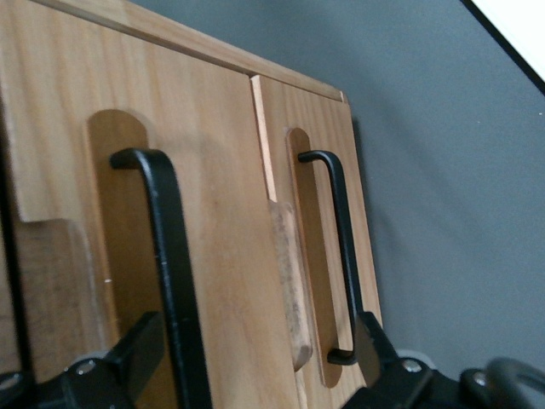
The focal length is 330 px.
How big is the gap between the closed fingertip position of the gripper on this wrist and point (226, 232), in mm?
60

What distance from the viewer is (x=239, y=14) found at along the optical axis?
0.447m

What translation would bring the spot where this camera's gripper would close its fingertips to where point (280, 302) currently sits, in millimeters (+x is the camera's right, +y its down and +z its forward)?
(13, 14, 72)

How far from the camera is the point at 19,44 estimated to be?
12.6cm

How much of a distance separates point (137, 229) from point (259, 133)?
0.119 metres

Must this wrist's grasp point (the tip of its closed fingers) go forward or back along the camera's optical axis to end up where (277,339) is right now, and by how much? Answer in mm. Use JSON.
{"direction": "forward", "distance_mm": 64}

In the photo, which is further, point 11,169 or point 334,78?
point 334,78

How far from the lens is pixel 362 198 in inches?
13.65

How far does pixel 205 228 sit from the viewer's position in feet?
0.609

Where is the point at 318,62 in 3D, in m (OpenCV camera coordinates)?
(0.050, -0.168, 0.385)

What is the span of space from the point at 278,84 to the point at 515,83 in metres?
0.204

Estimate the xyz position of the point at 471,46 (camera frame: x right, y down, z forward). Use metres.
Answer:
(0.176, -0.143, 0.294)

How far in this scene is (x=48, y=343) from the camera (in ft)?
0.398

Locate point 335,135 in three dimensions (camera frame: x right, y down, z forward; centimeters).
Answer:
(5.7, -6.8, 31.7)

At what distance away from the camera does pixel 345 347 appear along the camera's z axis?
27.4 cm

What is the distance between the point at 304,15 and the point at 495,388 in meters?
0.411

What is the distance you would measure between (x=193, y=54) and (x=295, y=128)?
9.8cm

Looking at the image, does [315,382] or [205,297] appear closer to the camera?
[205,297]

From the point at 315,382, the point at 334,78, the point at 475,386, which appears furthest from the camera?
the point at 334,78

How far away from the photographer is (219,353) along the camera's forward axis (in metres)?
0.181

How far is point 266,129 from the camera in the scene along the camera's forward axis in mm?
235

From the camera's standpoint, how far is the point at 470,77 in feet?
0.973

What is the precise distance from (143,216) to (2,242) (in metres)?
0.051

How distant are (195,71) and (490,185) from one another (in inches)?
10.63

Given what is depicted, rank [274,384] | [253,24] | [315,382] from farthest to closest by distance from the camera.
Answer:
[253,24], [315,382], [274,384]

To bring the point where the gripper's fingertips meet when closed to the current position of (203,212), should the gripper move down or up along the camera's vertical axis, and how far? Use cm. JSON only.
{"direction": "up", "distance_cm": 4.9}

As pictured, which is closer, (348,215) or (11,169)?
(11,169)
